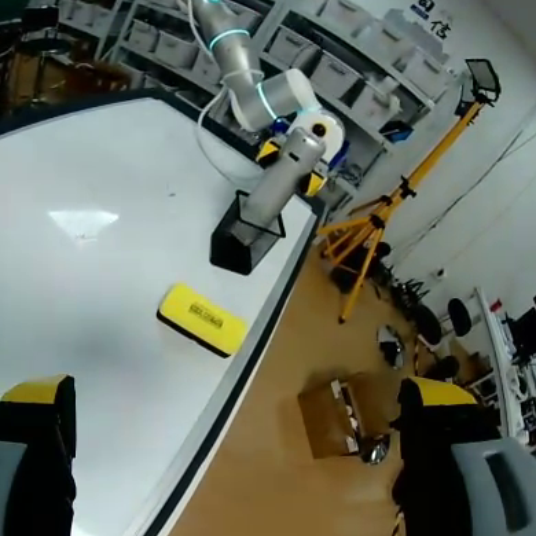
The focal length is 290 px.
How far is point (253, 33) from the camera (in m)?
1.53
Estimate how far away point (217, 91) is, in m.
1.88
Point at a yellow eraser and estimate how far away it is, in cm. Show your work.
Position in the image: (220, 331)
Edges: (164, 298), (241, 344)
Span in the image = sqrt((241 - 164)^2 + (344 - 298)^2) = 90 px
True span ≈ 11.1 cm
Depth = focal length * true span / span in the image = 290 * 11.1 / 90 = 35.8 cm
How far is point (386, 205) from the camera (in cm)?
170.7
